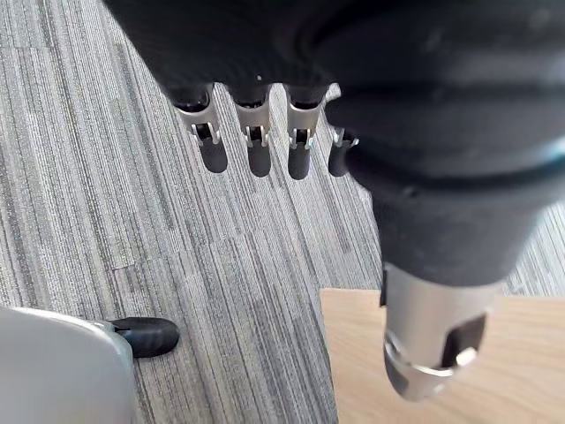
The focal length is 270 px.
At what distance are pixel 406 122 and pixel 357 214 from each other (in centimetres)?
76.5

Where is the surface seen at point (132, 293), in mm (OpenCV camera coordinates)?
(-300, 141, 509)

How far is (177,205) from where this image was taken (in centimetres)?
57.5

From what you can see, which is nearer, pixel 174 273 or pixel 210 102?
pixel 210 102

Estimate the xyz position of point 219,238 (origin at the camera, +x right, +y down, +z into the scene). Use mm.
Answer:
(-160, 44, 598)

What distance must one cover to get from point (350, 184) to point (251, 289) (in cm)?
42.2

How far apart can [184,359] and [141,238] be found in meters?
0.25

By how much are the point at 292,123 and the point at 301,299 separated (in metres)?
0.56

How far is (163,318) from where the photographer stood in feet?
1.71

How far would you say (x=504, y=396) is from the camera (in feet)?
0.93

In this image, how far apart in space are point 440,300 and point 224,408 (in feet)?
2.03

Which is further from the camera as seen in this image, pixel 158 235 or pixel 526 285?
pixel 526 285

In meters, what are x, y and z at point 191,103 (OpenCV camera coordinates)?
(-0.044, -0.051, 0.120)

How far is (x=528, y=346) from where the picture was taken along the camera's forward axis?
263 millimetres

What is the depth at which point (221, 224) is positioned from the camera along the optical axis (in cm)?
60.7

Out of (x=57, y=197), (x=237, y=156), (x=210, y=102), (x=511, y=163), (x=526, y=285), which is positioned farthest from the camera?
(x=526, y=285)

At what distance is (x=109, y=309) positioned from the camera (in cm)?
48.9

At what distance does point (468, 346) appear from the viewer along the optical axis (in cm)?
6.1

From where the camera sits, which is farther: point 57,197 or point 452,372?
point 57,197

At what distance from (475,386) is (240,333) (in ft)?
1.38

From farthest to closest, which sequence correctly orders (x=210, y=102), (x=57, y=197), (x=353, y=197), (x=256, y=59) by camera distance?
(x=353, y=197) > (x=57, y=197) > (x=210, y=102) > (x=256, y=59)

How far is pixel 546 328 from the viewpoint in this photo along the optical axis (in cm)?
24.9

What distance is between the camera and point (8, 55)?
0.50 m
